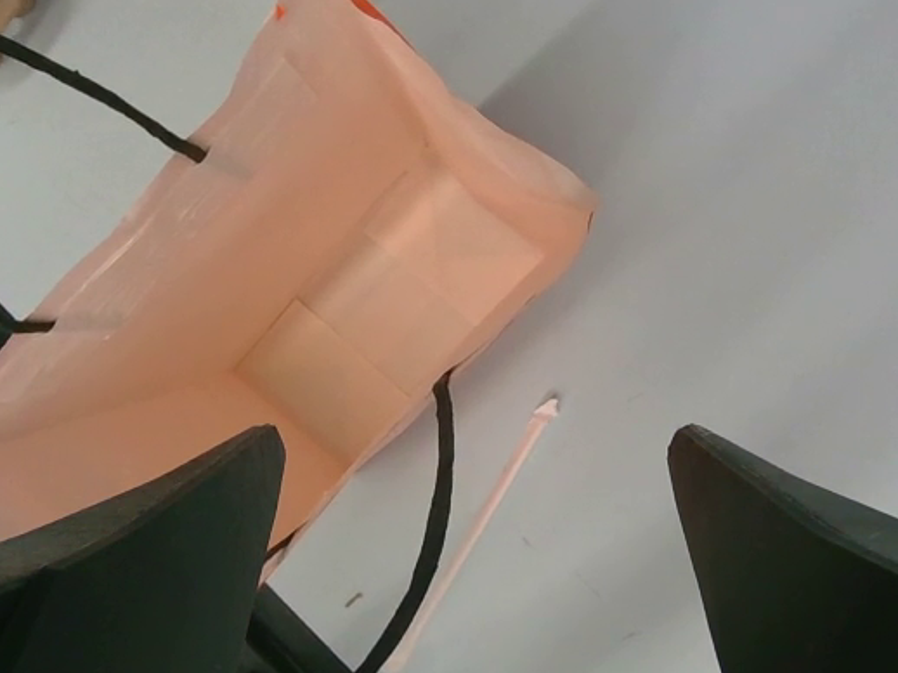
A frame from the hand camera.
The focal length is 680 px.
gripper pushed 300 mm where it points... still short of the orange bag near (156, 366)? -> no
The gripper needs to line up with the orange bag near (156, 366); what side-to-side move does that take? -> 15.3 cm to the left
